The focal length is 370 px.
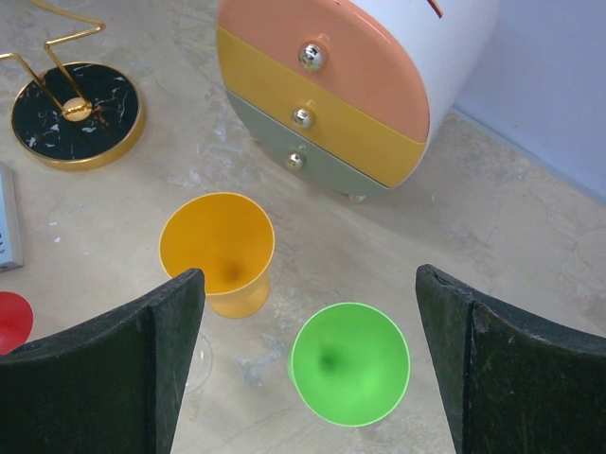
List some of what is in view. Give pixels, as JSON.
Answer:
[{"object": "green glass", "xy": [350, 364]}]

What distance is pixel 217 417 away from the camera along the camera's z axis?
384 mm

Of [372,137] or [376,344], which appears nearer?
[376,344]

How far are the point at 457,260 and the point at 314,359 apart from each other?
23.3 centimetres

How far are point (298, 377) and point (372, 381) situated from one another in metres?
0.074

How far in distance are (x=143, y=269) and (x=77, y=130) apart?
19.8 cm

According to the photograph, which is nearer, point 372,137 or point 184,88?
point 372,137

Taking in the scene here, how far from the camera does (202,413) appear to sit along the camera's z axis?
0.384 meters

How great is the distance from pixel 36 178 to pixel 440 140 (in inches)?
21.08

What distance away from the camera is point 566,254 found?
1.606 ft

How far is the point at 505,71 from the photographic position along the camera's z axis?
49.0cm

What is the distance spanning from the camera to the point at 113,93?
47.9 centimetres

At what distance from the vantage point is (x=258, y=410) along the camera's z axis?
390 millimetres

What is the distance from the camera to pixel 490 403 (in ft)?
0.285

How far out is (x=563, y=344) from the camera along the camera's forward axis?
0.222 ft

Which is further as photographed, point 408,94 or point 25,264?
point 25,264

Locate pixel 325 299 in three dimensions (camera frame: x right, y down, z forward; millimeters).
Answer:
(19, 79, 437)

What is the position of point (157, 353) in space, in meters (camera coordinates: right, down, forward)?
(-0.043, 0.034, 0.105)
